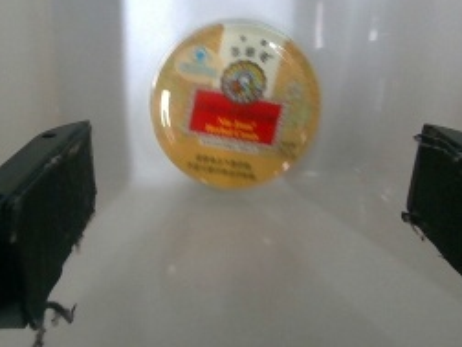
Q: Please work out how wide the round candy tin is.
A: About 7.8 centimeters.
